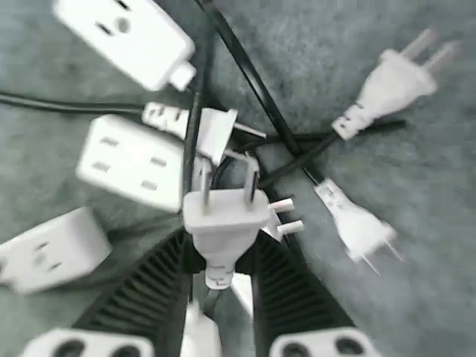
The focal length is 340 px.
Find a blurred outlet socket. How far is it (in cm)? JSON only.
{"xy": [44, 253], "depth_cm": 18.9}
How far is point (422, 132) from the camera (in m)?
0.170
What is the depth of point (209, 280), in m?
0.129
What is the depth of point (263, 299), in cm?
9.6
